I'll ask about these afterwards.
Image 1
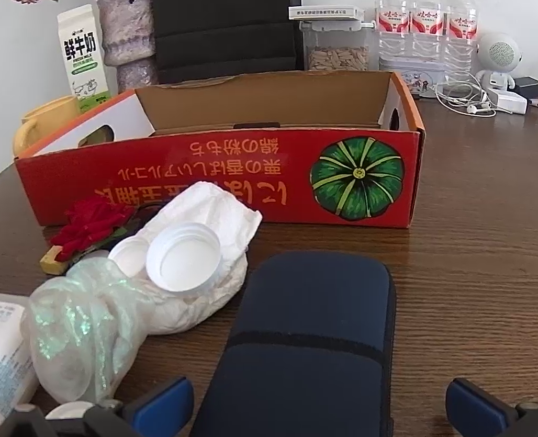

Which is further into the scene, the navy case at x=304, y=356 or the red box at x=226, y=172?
That would be the red box.
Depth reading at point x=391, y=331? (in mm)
Looks like 138mm.
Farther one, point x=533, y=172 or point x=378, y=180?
I think point x=533, y=172.
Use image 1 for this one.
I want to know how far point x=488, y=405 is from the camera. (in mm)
Point x=488, y=405 sits about 86mm away.
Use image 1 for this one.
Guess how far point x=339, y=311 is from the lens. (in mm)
Roughly 145mm from the viewpoint.
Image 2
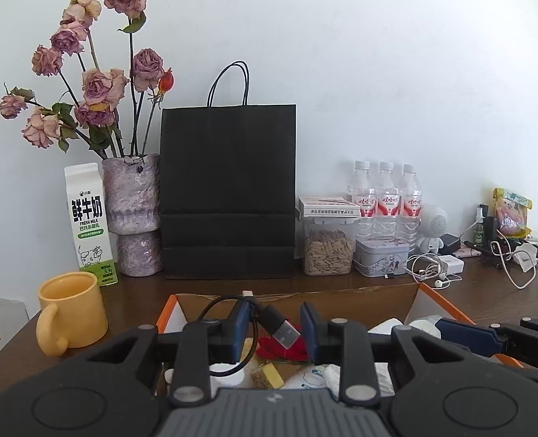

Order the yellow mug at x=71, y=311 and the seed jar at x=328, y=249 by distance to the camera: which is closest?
The yellow mug sits closer.
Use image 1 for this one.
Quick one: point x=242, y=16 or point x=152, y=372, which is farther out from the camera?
Point x=242, y=16, I'd say.
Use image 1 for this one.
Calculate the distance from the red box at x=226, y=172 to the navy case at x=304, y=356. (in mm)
Around 158mm.
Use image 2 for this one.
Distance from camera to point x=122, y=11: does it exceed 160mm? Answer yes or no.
Yes
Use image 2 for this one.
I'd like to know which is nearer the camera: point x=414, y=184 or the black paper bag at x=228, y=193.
That's the black paper bag at x=228, y=193.
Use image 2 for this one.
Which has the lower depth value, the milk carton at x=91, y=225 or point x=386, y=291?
Point x=386, y=291 is the nearer one.
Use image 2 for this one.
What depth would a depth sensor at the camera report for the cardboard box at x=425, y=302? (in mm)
I'd estimate 337mm.
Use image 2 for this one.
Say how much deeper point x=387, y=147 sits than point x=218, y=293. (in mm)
About 146mm further away.
